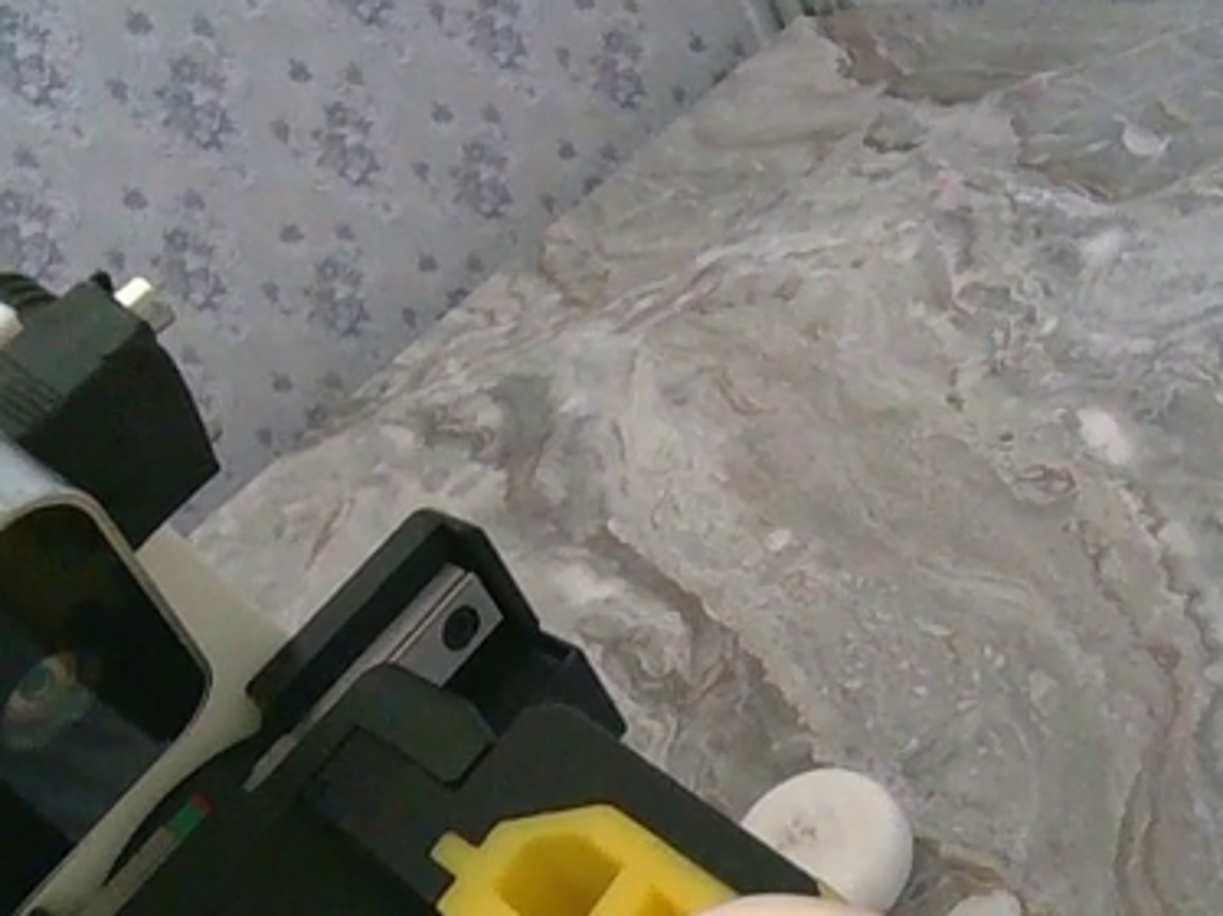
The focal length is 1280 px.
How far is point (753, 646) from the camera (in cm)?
42.3
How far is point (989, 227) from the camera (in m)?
0.526
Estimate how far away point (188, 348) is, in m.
0.718
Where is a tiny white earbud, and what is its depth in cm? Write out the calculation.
Position in the image: (828, 826)
Opposite edges: (785, 782), (904, 884)
Size in the image = √((904 - 785)² + (884 - 782)²) = 157 px
Real size ≈ 4.3 cm
Depth = focal length · real size / size in the image = 1280 · 4.3 / 157 = 35.1 cm
